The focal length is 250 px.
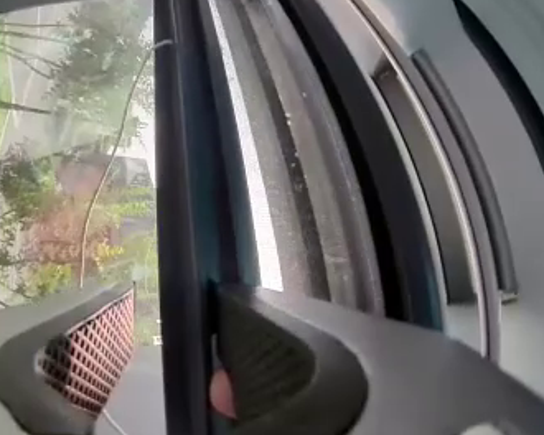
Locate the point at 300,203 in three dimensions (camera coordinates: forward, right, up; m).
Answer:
(0.234, 0.026, 0.012)

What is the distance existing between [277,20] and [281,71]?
0.248 feet

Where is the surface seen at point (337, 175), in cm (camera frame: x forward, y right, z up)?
(21.3, 5.4, 3.3)

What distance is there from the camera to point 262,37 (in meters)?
0.262

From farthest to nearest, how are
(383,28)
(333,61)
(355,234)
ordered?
(383,28)
(333,61)
(355,234)

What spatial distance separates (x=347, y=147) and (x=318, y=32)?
0.146m

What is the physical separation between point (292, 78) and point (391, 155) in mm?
119

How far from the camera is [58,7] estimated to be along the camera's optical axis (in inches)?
8.71

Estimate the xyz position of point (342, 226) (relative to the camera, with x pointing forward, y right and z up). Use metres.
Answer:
(0.207, 0.054, -0.008)

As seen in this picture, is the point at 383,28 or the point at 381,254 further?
the point at 383,28

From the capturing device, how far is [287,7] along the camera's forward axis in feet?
0.850

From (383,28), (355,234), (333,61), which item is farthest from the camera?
(383,28)

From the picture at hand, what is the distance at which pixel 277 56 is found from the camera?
0.248 meters

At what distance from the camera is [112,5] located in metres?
0.263

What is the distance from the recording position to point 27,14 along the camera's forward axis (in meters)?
0.195

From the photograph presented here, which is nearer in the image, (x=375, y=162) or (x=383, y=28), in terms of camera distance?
(x=375, y=162)

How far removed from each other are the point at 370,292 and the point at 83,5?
555 mm

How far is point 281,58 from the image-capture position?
24.6 centimetres

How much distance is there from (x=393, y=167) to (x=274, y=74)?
151 millimetres

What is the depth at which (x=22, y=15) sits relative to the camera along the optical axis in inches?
7.54

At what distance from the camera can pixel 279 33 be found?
24.5 centimetres

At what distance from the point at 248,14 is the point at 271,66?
0.111 metres
